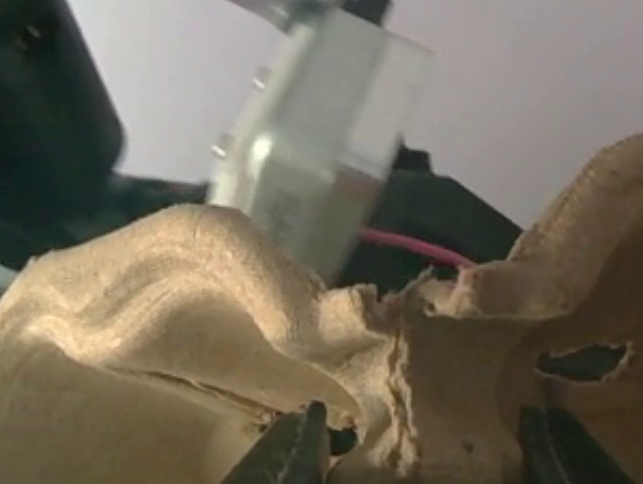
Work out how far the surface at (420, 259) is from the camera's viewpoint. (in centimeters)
20.4 cm
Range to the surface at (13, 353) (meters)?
0.130 m
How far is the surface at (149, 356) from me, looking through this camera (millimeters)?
114 mm
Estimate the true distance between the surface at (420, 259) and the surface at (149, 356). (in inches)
4.0 in
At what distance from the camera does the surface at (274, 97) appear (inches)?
6.1 in
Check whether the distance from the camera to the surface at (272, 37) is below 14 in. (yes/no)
No
